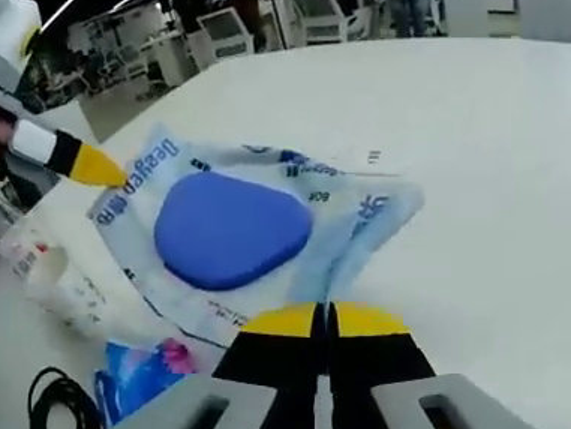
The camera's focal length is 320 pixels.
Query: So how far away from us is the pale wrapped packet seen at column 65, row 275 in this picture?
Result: 23.6 cm
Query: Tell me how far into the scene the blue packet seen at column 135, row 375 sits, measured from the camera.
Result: 20.6 cm
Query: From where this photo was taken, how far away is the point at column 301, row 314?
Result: 10.3 cm
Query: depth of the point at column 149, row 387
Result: 20.1 cm
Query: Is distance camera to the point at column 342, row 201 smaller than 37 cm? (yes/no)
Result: yes
